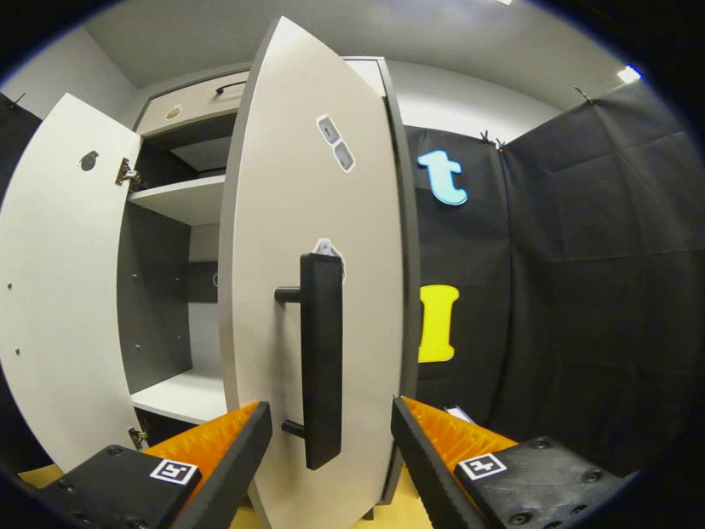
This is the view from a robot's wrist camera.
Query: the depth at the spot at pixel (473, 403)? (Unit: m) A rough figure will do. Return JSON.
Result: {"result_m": 0.96}
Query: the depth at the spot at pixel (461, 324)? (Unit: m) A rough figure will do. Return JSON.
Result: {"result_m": 0.99}
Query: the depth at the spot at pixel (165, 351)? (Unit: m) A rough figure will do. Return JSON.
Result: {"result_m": 0.49}
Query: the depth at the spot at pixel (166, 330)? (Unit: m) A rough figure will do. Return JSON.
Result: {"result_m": 0.50}
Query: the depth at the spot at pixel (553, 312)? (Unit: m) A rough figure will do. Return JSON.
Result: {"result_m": 0.81}
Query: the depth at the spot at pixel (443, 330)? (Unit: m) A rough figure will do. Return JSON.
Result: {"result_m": 0.98}
